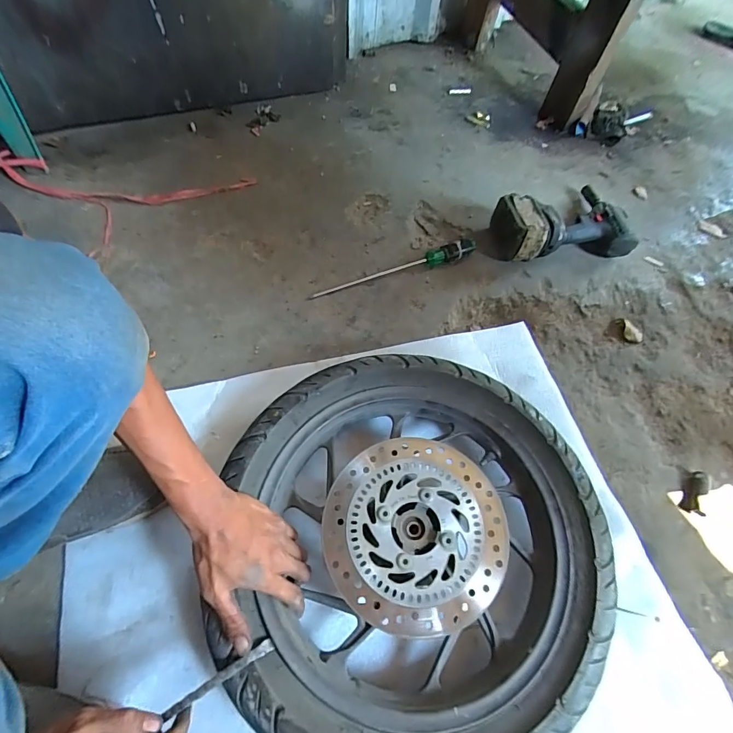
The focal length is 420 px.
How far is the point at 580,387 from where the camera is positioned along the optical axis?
0.709 metres

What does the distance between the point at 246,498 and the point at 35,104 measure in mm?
891

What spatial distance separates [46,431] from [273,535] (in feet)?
0.932

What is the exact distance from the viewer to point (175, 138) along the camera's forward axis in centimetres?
94.2

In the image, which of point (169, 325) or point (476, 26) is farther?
point (476, 26)

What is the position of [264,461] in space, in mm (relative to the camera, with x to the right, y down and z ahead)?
(-129, 120, 528)

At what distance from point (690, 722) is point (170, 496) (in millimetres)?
632

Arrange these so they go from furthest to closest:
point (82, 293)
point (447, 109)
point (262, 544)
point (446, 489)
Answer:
1. point (447, 109)
2. point (446, 489)
3. point (262, 544)
4. point (82, 293)

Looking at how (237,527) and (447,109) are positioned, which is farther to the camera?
(447,109)

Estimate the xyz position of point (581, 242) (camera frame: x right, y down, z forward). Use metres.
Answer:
(0.418, -0.242, 0.810)

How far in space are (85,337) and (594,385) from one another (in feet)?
2.396

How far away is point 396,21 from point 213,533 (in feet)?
3.971

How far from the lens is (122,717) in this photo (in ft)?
1.236

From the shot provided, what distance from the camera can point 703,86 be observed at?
3.792ft

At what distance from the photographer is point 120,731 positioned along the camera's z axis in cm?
37.0

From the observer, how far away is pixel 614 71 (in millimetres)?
1116

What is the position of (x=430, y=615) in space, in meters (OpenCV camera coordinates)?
(0.068, 0.267, 0.446)

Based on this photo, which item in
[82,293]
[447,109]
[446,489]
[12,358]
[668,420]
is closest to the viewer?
[12,358]

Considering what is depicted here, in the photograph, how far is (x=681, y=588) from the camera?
1.887 ft

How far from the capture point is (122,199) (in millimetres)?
839

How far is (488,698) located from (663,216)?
0.969 meters

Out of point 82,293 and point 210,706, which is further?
point 210,706

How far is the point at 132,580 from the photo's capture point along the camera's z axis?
517mm
